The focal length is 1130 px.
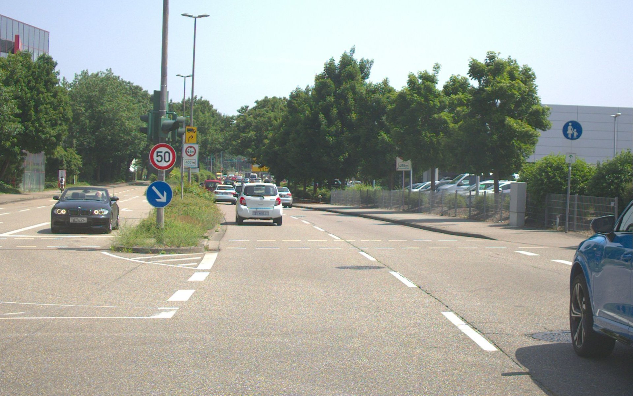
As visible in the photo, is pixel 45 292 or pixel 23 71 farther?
pixel 23 71

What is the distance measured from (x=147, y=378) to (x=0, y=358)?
164 centimetres

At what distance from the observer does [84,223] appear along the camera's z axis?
32.1 meters

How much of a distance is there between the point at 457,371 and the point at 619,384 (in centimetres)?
125

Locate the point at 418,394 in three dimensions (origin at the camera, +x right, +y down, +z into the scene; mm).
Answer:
(735, 1404, 7980)

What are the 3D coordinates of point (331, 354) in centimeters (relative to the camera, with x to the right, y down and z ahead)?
(15, 139, 989)

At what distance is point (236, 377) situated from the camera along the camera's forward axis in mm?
8670

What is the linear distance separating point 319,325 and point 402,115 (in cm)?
4709

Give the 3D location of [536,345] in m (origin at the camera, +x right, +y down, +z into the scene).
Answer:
(2.05, 1.39, 10.44)

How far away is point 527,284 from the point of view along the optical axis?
16.3m

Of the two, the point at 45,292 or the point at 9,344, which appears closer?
the point at 9,344

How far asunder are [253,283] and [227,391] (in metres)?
8.37

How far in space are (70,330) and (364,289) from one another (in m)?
5.28

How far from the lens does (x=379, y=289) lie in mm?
15667

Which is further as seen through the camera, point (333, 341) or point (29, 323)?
point (29, 323)

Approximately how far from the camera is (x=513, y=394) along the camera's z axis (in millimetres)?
7941

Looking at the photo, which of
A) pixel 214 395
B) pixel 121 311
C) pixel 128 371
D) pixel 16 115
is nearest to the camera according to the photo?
pixel 214 395

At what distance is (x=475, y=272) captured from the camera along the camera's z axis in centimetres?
1847

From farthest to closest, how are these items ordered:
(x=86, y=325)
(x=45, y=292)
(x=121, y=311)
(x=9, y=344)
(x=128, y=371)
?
(x=45, y=292) → (x=121, y=311) → (x=86, y=325) → (x=9, y=344) → (x=128, y=371)

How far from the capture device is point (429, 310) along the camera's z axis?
43.3ft

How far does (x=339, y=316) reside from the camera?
1243 centimetres

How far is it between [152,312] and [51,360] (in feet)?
11.5

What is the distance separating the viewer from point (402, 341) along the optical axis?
10.6 m
